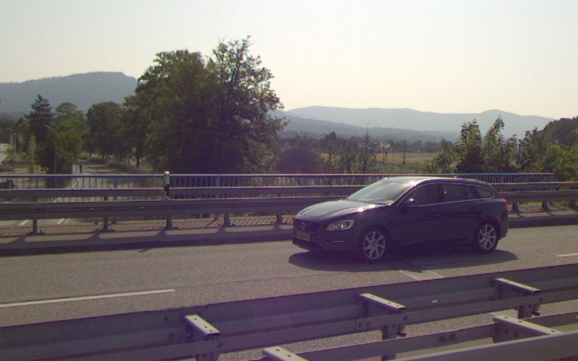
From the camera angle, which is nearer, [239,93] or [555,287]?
[555,287]

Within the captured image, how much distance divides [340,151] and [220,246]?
1283 cm

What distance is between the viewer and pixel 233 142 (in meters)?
47.3

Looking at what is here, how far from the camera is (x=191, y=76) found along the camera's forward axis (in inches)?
1930

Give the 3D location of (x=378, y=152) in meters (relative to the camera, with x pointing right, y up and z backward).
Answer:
(3.51, 1.05, -24.91)

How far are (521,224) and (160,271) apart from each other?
7529mm

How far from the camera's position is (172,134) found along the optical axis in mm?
47608

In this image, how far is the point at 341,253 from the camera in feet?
37.9

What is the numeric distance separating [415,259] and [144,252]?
4781 millimetres

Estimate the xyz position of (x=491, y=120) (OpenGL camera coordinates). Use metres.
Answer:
(9.16, 2.64, -28.59)

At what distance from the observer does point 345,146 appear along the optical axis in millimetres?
25419

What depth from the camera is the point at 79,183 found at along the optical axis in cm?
1370

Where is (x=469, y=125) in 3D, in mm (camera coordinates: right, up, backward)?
(7992, 2332, -28041)

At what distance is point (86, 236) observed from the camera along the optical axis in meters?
12.3

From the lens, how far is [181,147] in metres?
49.5

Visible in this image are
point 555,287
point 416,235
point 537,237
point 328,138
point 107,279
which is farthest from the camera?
point 328,138

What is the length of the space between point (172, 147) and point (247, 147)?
5769 mm

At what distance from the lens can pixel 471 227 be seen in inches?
488

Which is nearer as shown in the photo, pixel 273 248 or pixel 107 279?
pixel 107 279

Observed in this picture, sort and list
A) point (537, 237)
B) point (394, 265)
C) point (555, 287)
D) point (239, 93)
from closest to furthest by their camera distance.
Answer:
point (555, 287), point (394, 265), point (537, 237), point (239, 93)

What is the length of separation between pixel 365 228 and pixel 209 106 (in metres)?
35.4

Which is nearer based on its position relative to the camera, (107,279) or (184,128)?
(107,279)

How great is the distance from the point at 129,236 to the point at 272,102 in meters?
36.5
